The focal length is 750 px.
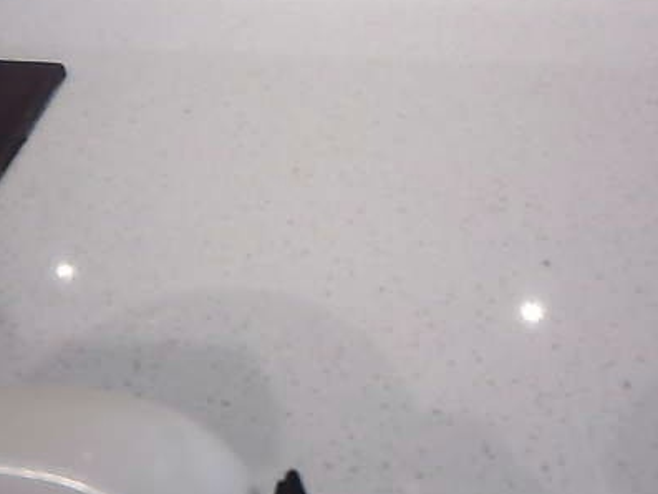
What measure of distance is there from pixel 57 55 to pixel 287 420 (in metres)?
0.200

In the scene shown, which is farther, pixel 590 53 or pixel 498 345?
pixel 590 53

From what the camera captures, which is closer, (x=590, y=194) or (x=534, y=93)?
(x=590, y=194)

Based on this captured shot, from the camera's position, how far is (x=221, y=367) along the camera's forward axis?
0.195m

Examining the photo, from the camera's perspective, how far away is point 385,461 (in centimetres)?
17.6

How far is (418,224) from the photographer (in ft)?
0.764

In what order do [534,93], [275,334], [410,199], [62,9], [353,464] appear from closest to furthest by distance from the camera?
[353,464]
[275,334]
[410,199]
[534,93]
[62,9]

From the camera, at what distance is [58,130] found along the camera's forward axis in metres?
0.270

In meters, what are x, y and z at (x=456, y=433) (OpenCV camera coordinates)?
(0.030, 0.044, 0.181)

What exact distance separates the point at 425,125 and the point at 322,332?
10.2cm

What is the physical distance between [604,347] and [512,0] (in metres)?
0.192

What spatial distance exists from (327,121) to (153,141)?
6.3 cm

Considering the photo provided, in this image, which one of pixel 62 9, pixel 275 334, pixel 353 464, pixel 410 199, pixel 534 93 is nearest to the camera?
pixel 353 464

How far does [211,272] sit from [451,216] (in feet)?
0.250

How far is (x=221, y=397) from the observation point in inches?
7.44

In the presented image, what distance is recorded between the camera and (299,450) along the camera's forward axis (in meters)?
0.178

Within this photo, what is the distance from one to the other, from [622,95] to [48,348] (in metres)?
0.218

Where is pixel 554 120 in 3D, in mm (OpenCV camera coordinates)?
(81, -46, 271)

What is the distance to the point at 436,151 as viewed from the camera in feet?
0.850

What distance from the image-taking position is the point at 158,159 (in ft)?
0.844

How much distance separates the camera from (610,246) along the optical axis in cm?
22.5

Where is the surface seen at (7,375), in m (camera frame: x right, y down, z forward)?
(-0.082, 0.033, 0.193)
